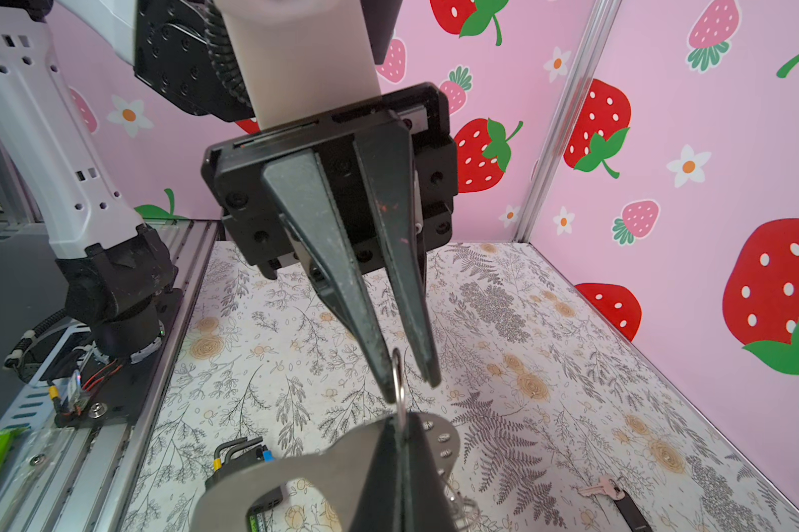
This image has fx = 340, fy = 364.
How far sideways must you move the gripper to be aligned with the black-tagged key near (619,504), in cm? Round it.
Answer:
right by 24
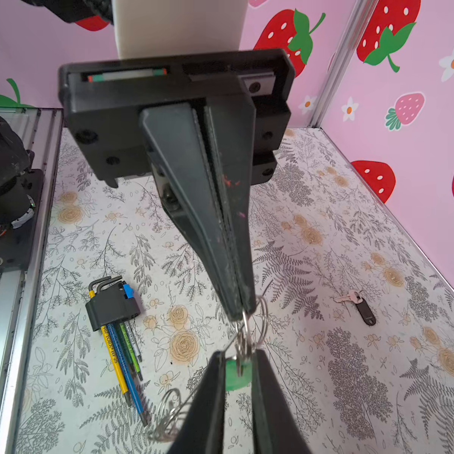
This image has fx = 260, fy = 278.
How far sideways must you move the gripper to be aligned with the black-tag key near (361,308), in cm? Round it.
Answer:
right by 22
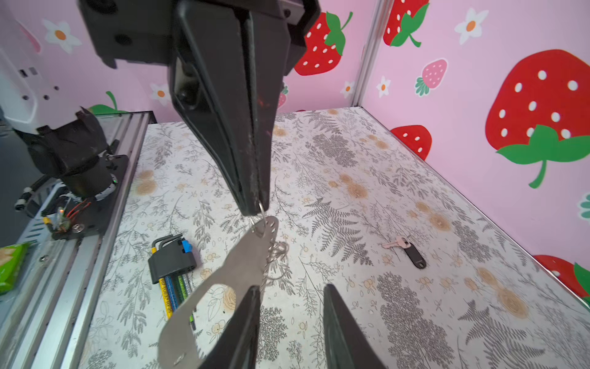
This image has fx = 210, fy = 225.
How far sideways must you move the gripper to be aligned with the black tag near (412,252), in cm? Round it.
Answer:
right by 22
